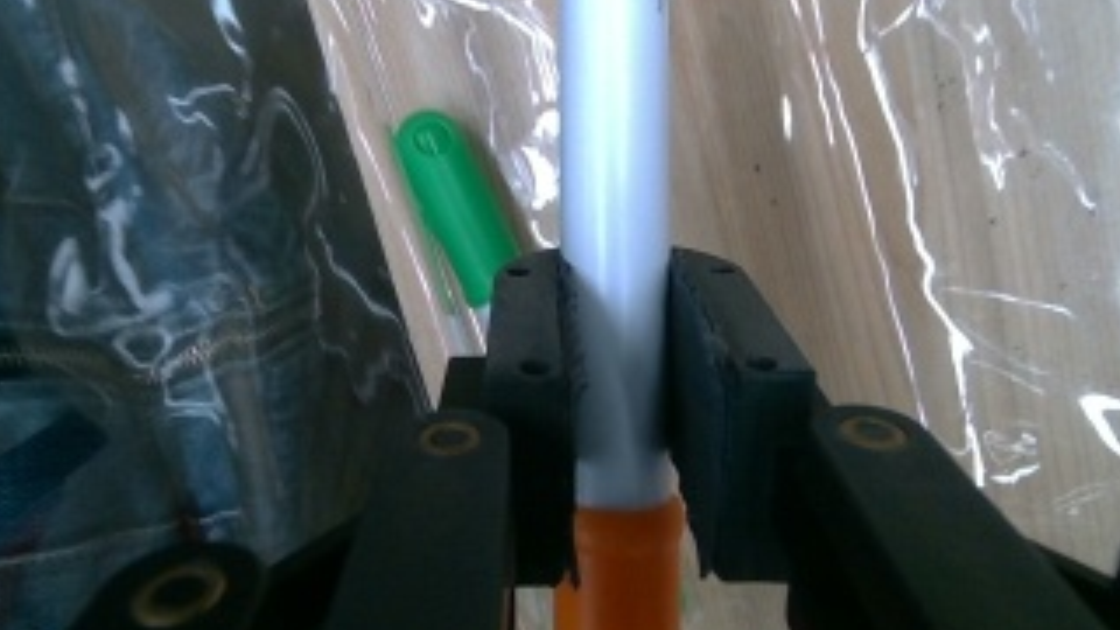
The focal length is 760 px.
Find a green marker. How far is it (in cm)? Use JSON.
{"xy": [453, 197], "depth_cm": 17.4}
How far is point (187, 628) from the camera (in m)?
0.054
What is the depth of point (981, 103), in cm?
16.0
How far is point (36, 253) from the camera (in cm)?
20.6
